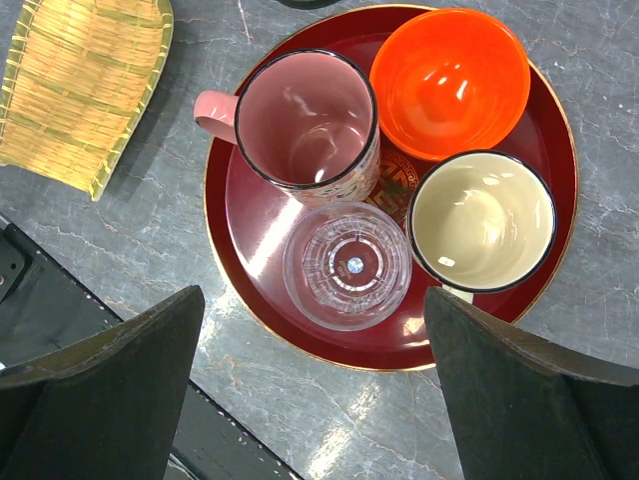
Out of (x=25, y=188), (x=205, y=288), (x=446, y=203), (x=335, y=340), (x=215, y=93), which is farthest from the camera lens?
(x=25, y=188)

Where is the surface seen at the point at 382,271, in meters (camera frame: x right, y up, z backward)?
(0.054, -0.025, -0.325)

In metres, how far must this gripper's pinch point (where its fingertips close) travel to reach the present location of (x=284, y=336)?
0.186

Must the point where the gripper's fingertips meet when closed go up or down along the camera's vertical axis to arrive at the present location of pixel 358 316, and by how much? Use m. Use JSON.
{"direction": "down", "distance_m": 0.030}

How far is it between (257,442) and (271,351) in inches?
3.26

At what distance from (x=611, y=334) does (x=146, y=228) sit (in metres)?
0.416

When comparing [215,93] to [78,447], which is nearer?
[78,447]

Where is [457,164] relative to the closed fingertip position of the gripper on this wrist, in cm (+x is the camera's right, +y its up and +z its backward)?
(9.2, 6.9, -10.0)

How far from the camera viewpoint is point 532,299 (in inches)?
11.45

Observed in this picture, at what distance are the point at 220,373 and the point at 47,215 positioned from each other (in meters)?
0.246

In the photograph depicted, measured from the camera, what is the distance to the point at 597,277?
1.010 feet

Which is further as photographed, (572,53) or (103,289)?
(103,289)

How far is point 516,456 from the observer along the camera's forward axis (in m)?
0.082

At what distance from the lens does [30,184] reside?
0.409 m

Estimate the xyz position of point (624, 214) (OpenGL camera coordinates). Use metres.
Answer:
(0.244, 0.021, -0.307)

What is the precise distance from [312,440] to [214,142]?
275mm

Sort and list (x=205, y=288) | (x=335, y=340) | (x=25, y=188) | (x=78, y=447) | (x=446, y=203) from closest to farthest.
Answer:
1. (x=78, y=447)
2. (x=446, y=203)
3. (x=335, y=340)
4. (x=205, y=288)
5. (x=25, y=188)

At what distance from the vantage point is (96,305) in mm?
385

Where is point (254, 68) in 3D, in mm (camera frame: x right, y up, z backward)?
(-55, 150, -338)

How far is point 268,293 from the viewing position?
349 millimetres

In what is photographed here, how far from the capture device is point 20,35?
1.248 feet

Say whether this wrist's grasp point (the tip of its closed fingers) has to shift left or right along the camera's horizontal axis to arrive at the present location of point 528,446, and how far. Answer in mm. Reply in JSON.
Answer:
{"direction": "right", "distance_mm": 44}

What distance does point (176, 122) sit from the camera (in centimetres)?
38.2

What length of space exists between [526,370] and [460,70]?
0.910 feet

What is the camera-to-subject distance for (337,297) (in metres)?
0.318

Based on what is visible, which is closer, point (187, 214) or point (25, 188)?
point (187, 214)

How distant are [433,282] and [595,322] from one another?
0.422ft
